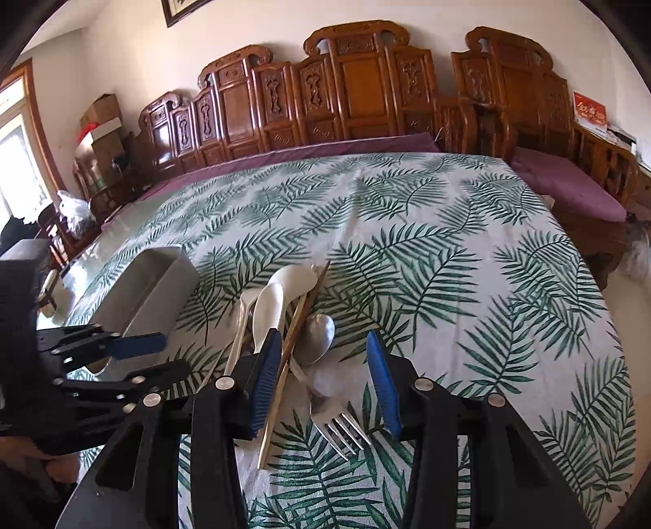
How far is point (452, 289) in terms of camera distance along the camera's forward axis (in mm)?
233

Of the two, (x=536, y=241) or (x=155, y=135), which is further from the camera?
(x=155, y=135)

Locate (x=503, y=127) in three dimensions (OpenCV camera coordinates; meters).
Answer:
(0.502, -0.409, 0.473)

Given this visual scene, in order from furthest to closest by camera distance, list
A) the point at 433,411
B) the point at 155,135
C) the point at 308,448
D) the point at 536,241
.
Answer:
the point at 155,135, the point at 536,241, the point at 308,448, the point at 433,411

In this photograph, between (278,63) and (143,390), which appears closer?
(143,390)

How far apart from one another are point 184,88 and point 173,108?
161 millimetres

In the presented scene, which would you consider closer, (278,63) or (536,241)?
(536,241)

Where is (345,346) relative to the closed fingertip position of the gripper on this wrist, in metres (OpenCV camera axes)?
(0.018, 0.027, 0.086)

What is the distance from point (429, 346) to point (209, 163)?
5.333ft

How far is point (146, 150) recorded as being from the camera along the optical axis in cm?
142.1

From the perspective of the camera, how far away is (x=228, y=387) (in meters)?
0.07

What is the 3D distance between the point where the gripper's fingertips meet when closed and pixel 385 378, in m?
0.05

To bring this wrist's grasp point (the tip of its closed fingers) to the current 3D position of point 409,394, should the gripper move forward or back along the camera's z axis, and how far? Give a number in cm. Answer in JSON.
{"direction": "back", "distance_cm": 5.7}

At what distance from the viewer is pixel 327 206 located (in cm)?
39.8

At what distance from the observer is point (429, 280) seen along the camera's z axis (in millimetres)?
249

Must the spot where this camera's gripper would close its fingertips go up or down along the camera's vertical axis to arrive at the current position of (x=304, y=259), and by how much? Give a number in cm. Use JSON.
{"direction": "up", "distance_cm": 5.6}

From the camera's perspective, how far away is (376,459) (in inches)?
5.50

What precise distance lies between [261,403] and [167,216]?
660 mm

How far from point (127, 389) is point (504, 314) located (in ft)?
1.02

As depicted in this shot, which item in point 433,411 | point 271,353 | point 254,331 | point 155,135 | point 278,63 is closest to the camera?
point 433,411

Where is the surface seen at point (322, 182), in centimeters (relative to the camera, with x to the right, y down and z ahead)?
(-0.4, -18.4, 47.8)

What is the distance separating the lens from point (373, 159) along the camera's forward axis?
0.53 meters

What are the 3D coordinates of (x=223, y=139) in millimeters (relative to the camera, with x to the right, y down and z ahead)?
(-603, -812, 1262)

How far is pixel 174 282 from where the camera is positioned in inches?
10.83

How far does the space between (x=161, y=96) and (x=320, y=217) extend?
1.80 metres

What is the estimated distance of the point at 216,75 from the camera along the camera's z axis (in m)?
1.03

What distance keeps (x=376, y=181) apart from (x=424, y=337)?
0.33m
